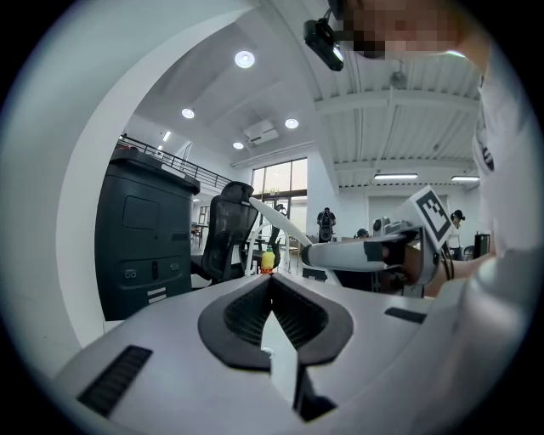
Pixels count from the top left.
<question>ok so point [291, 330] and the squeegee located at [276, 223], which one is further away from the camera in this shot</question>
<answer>the squeegee located at [276, 223]</answer>
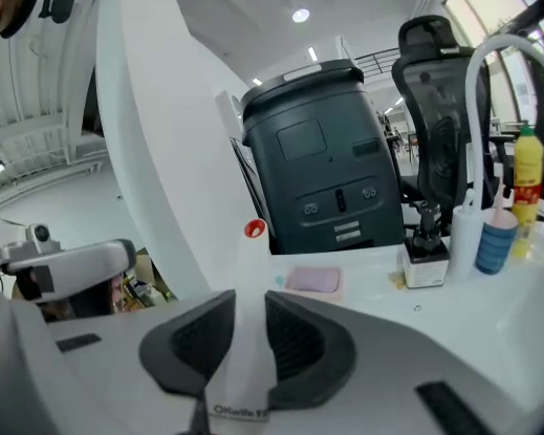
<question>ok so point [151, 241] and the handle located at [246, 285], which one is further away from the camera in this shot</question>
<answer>point [151, 241]</answer>
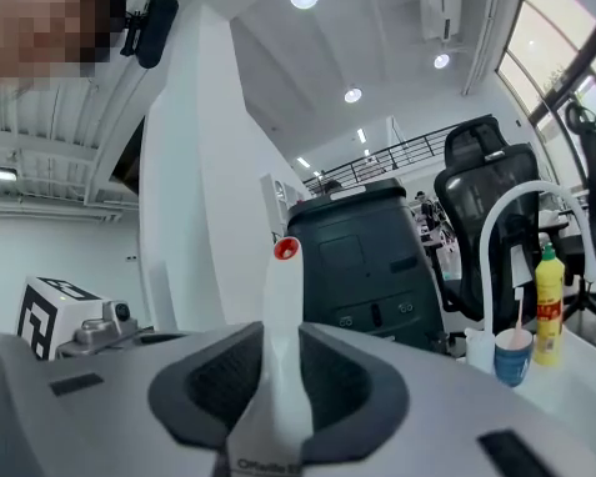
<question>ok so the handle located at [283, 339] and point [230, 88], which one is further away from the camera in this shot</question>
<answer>point [230, 88]</answer>
